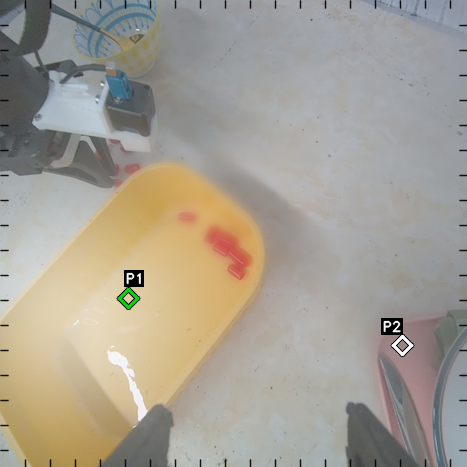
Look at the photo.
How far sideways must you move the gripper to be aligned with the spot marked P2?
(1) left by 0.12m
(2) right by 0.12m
(2)
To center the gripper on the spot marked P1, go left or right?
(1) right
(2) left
(2)
